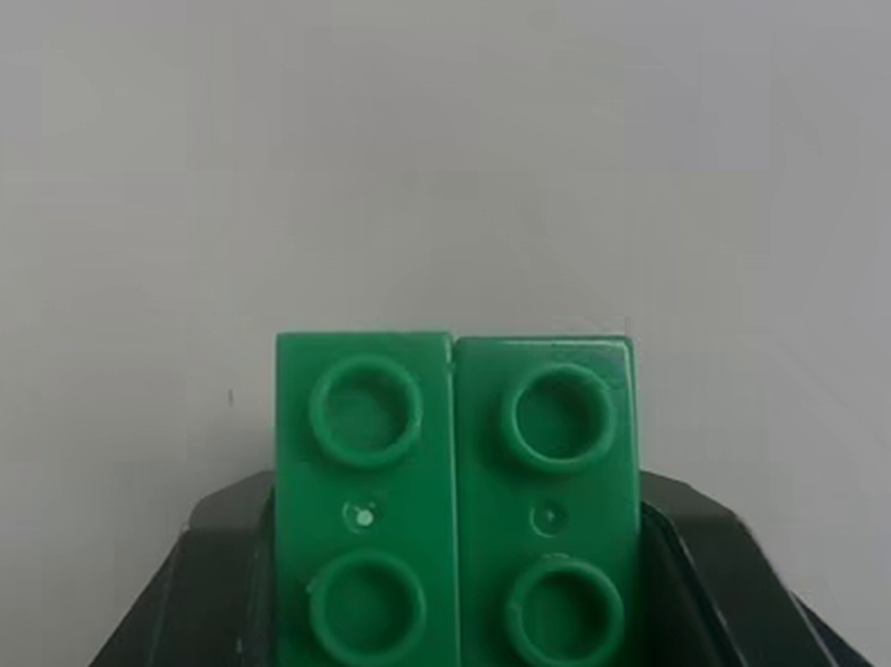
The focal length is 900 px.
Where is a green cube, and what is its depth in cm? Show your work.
Pixel: (365, 401)
Edge pixels: (276, 516), (454, 516)
Span in the image = 454 − 276 = 178 px
Physical span ≈ 1.6 cm
Depth = focal length × physical span ÷ span in the image = 900 × 1.6 ÷ 178 = 8.1 cm
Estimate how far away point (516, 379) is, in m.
0.081
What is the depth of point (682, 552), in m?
0.075
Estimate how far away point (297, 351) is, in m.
0.085
